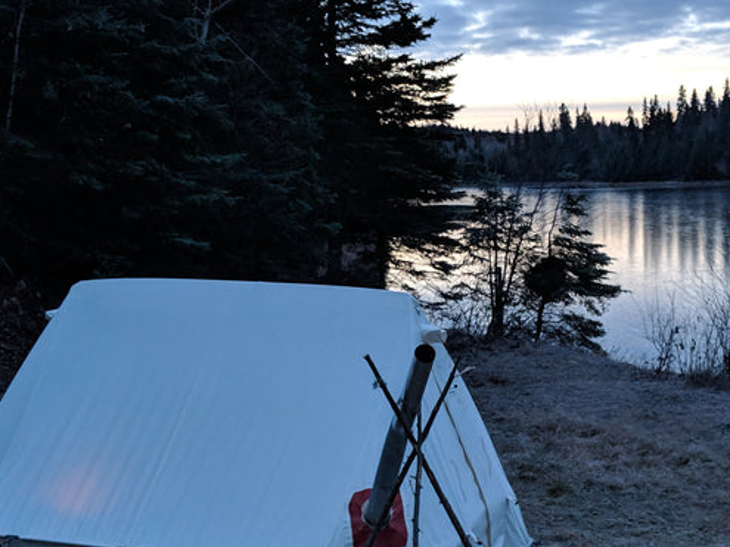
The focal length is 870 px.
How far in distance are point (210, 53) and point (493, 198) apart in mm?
10897

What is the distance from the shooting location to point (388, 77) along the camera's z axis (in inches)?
939

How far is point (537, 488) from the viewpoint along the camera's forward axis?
30.8 feet

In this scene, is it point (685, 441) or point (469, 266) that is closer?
point (685, 441)

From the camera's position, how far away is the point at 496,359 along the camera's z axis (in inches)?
658

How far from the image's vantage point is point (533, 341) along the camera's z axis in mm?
18463

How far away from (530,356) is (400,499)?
11934mm

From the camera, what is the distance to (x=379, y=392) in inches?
224

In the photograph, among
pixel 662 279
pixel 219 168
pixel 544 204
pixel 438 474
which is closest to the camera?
pixel 438 474

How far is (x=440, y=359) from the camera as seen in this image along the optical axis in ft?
21.8

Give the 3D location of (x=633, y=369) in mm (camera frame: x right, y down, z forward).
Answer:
(4844, 1727, 15369)

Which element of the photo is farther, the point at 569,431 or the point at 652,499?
the point at 569,431

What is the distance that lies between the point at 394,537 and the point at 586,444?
6.17m

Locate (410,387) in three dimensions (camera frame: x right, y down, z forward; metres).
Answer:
(0.24, 0.58, 4.45)

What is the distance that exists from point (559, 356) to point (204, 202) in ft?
25.1

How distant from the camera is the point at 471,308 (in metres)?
22.2

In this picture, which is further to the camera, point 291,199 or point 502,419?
point 291,199

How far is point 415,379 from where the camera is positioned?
4430mm

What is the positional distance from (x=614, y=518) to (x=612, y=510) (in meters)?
0.24

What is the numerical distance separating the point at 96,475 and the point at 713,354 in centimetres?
1327

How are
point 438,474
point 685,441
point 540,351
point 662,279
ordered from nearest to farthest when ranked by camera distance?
point 438,474
point 685,441
point 540,351
point 662,279

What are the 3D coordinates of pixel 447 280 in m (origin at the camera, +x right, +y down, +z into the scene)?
(2.49, 0.22, 26.09)

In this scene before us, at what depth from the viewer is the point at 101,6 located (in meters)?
11.9
